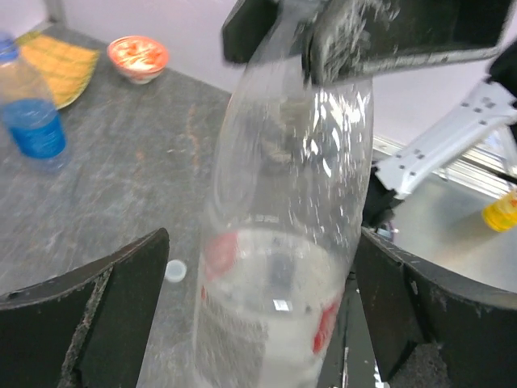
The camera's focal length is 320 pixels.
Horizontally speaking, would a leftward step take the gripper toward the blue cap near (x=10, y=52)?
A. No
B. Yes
B. Yes
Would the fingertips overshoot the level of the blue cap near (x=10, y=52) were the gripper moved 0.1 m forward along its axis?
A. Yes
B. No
B. No
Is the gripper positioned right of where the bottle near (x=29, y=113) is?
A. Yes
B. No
A. Yes
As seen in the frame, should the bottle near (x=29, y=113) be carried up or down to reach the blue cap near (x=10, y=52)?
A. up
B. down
A. up
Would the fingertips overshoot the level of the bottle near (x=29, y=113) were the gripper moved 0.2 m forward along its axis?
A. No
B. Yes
A. No
